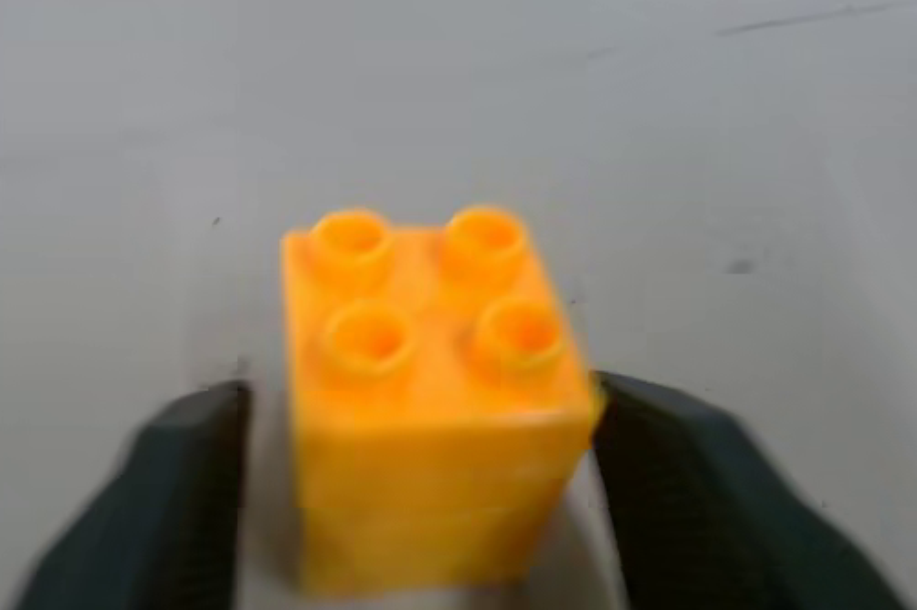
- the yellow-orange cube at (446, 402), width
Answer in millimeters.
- 32 millimeters
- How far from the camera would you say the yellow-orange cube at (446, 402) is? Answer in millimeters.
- 75 millimeters
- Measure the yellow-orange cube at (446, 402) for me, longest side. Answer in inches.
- 1.9 inches
